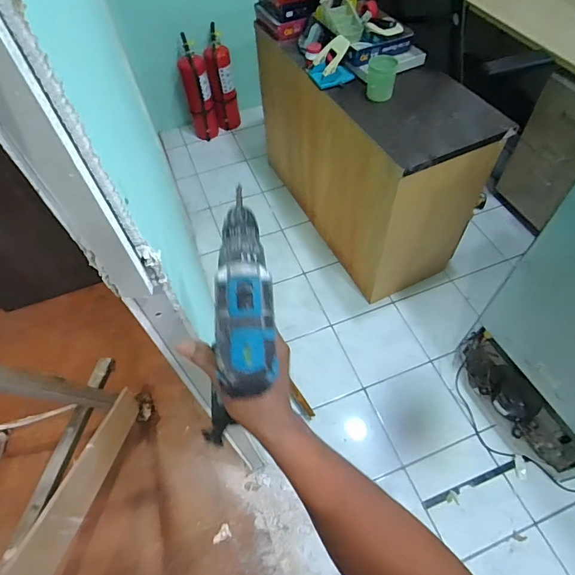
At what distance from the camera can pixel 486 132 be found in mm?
1222

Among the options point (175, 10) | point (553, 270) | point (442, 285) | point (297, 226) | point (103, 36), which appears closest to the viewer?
point (553, 270)

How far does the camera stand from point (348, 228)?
65.47 inches

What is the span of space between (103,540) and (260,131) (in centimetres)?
220.8

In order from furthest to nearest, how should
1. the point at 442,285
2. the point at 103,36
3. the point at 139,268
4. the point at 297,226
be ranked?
the point at 297,226 → the point at 442,285 → the point at 103,36 → the point at 139,268

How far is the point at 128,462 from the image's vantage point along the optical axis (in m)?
1.41

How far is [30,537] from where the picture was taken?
30.46 inches

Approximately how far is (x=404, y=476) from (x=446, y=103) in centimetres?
129.9

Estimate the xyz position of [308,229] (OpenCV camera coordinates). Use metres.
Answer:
(0.107, -0.302, 2.044)

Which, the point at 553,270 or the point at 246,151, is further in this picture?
the point at 246,151

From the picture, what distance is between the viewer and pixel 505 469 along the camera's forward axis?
1.35 metres

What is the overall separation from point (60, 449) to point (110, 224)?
1.09 m

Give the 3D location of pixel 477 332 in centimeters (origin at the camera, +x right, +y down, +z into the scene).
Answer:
(68.5, 16.1, 142.2)

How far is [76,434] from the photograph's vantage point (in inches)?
46.15

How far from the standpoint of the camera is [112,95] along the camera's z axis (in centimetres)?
128.3

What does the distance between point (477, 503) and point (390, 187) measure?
3.545ft

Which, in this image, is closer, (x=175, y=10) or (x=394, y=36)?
(x=394, y=36)

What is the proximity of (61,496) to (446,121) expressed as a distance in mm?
1478

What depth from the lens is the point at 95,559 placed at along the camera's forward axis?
1.26 m

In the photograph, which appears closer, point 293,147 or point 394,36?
point 394,36

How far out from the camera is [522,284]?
1164mm

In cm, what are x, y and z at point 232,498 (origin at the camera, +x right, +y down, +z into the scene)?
(-18.8, 71.9, 134.2)

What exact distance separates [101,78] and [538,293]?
1456mm
